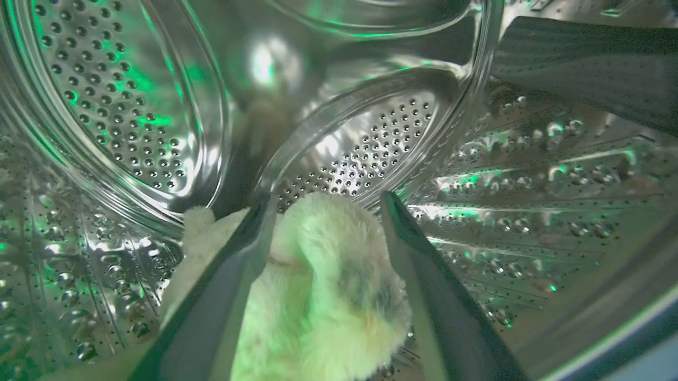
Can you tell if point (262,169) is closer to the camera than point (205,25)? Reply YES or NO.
NO.
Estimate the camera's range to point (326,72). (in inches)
Approximately 12.5 inches.
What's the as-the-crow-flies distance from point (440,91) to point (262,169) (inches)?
Approximately 10.6 inches.
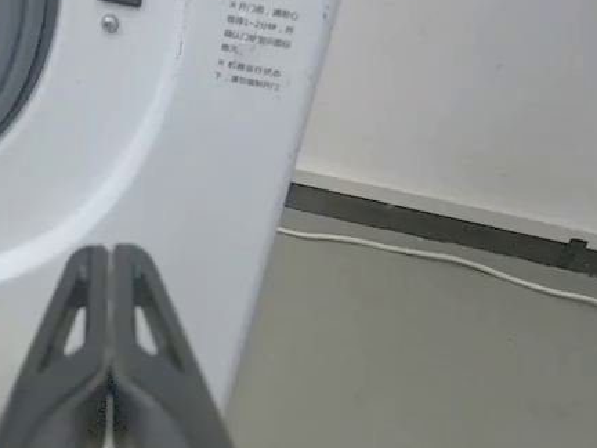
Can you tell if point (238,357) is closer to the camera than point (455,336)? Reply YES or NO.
YES.
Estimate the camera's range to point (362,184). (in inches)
Approximately 38.5 inches.
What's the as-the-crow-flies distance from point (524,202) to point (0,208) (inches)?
Approximately 29.0 inches.
